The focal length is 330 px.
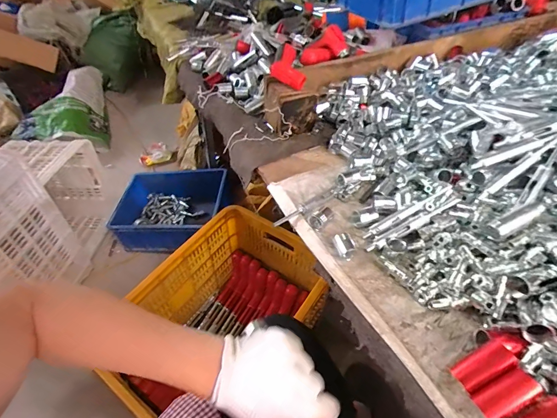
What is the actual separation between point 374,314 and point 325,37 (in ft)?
2.094

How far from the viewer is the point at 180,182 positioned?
4.364 feet

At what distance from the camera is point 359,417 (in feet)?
2.461

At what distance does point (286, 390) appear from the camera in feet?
1.025

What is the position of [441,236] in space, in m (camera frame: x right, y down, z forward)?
(0.231, 0.039, 0.490)

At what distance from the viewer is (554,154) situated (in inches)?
19.94

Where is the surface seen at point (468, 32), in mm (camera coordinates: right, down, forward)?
(483, -451, 883)

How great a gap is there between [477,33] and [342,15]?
1.221 feet

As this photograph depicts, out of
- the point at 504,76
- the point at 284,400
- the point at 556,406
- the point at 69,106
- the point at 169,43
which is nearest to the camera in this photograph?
the point at 284,400

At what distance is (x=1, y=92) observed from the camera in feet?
5.644

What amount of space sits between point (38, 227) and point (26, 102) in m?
1.192

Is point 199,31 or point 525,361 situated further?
point 199,31

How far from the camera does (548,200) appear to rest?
18.78 inches

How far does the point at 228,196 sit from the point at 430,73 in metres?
0.710

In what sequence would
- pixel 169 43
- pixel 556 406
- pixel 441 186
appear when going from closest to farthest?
pixel 556 406, pixel 441 186, pixel 169 43

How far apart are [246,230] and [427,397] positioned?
682mm

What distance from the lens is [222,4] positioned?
1246mm

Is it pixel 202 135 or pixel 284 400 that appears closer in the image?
pixel 284 400

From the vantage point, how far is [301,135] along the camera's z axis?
0.733 metres

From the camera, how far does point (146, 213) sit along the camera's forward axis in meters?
1.299

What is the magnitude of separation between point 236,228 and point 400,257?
598mm

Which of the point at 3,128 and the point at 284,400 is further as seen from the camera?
the point at 3,128

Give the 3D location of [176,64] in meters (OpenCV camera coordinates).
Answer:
(-0.322, -0.453, 1.011)
